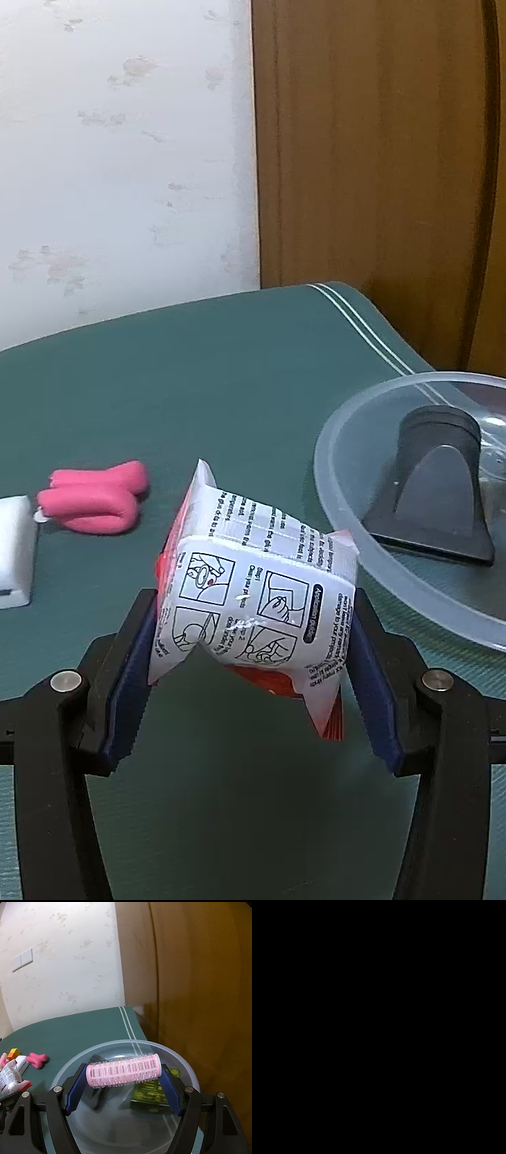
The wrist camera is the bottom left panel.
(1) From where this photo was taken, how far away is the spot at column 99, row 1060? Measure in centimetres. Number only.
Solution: 17.9
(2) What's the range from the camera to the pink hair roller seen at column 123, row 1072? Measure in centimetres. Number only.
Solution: 9.9
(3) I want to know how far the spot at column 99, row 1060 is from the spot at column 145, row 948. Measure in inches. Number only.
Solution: 11.3
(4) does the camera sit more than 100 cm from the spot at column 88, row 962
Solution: No.
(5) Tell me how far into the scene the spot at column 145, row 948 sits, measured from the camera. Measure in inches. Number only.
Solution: 10.2
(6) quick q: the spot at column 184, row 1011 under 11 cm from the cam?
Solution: No.
